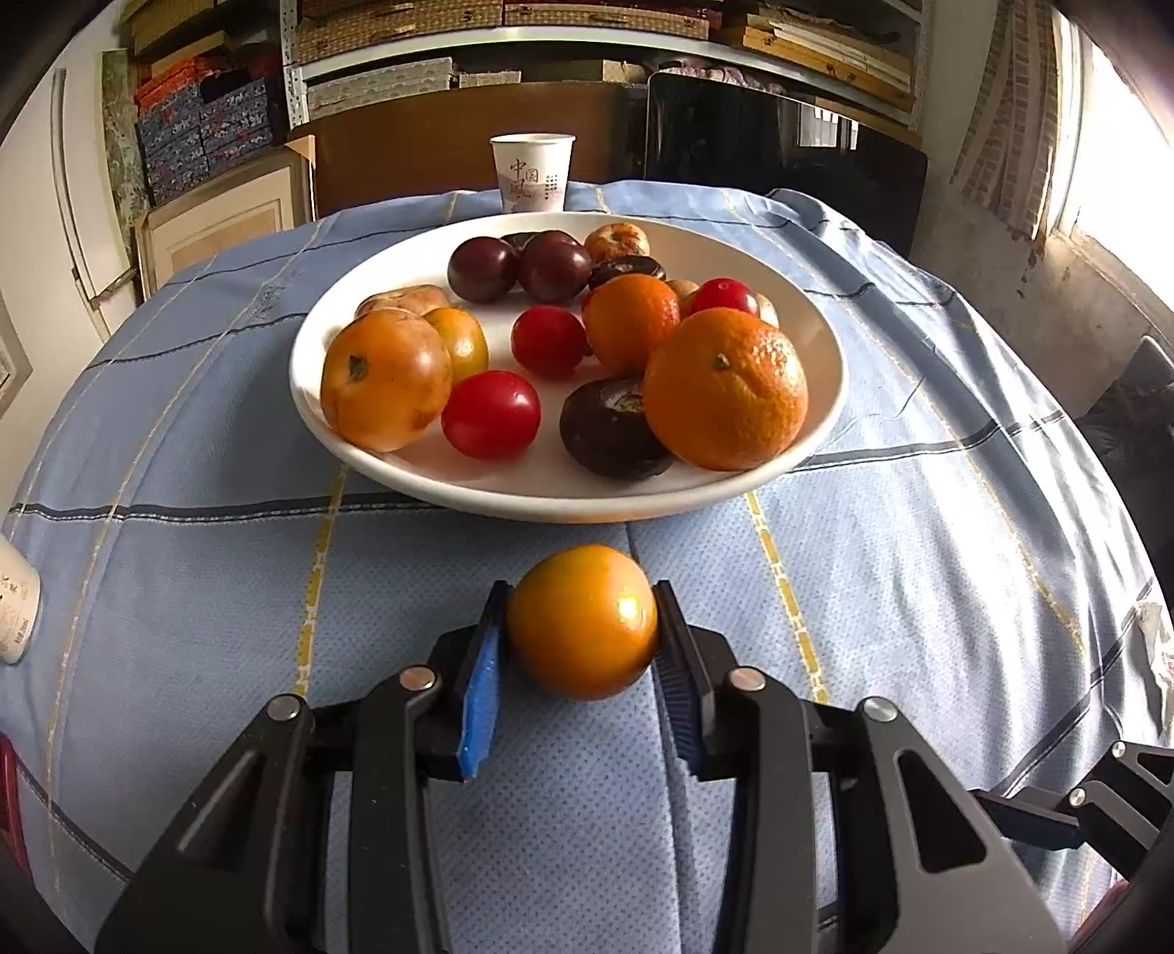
Question: Which side edge of the image, right or left, would the white plate at 819,344 reach if pushed sideways along the longest route out?
Answer: left

Question: Which half, top or bottom, does the white plate at 819,344 occupy after the frame is given a three-quarter turn anticlockwise?
Answer: bottom

Question: Reading the image from its top edge downward, does the paper cup at 531,172 come after the small orange fruit at 582,621?
Answer: no

Question: If a ripple spread out evenly in all directions from the camera, which object would it pass first, the paper cup at 531,172 or the small orange fruit at 582,621?
Answer: the small orange fruit

